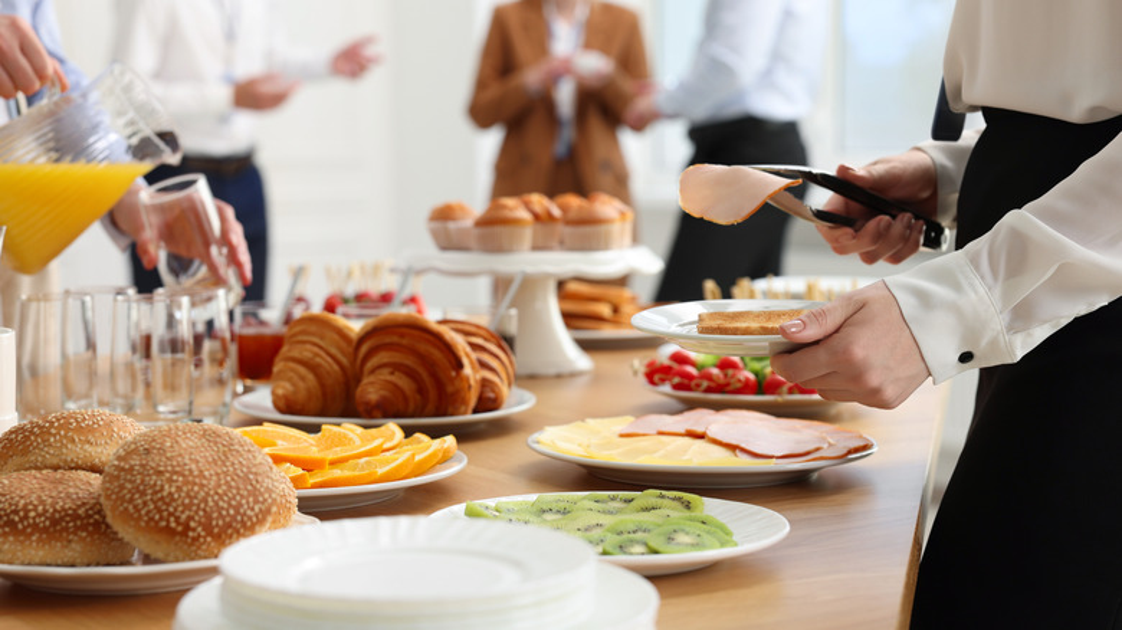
The plate of kiwi slice near (640, 524) or the plate of cold cuts near (704, 449): which one is farther away from the camera? The plate of cold cuts.
What's the depth to the spot at pixel (161, 524)? Approximately 1.15 m.
The plate of orange slice near (354, 462) — depth? Approximately 1.40 m.
Find the depth of the white ceramic plate near (727, 511). Approximately 1.32 m.
Straight-line distance, the plate of cold cuts near (704, 449) to the plate of orange slice near (354, 462)? Approximately 0.28 m.
